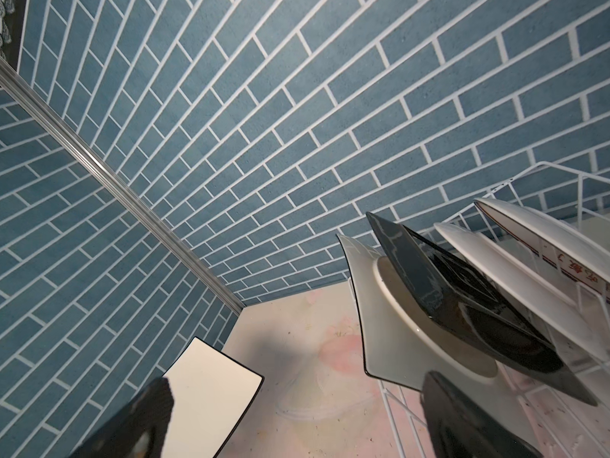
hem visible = No
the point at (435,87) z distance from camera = 40.6 cm
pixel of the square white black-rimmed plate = (368,317)
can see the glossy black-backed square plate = Yes
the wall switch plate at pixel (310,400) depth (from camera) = Not in this picture
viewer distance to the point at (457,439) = 6.9 cm
